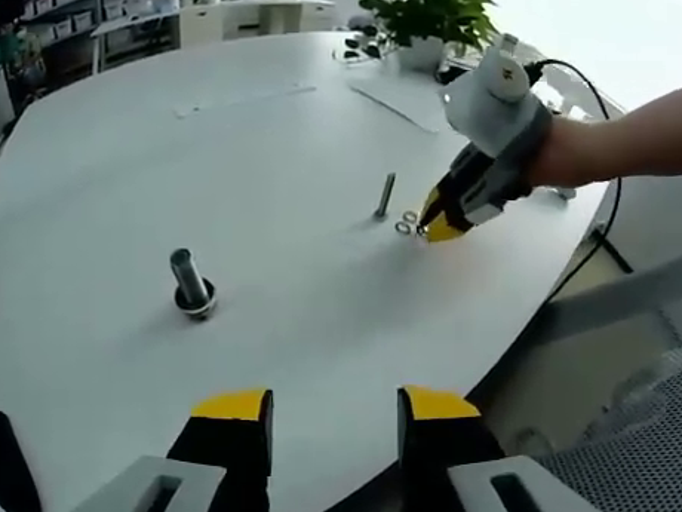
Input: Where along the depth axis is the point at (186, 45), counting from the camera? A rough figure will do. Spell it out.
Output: eighty-three inches
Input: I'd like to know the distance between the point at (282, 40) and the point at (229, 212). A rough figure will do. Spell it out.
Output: thirty-six inches
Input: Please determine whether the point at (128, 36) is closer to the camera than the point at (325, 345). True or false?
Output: false
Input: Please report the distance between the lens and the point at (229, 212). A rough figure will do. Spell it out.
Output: thirteen inches
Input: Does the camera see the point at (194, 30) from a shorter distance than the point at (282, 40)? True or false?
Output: false
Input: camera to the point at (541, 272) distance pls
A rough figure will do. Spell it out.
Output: fourteen inches
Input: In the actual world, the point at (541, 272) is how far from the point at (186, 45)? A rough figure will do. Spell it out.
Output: one hundred twenty-two inches
